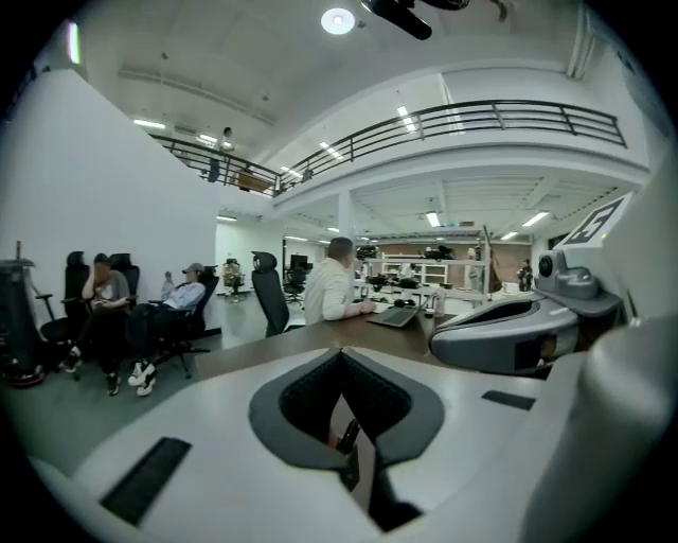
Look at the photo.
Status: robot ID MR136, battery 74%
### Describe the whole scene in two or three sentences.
A fisheye view shows a large indoor workspace with white walls, a green floor and an upper level edged by a dark railing. A person in a light top is at a brown table with a laptop, while two others sit in office chairs on the left. Grey and white robotic equipment is on the right, and a gripper with dark jaws fills the foreground.

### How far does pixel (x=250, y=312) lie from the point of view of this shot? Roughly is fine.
Depth: 3.0 meters.

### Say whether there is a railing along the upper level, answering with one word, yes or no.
Yes

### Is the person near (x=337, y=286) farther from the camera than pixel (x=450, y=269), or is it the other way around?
The more distant is pixel (x=450, y=269).

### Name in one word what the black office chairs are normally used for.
Sitting

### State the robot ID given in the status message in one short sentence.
The robot ID is MR136.

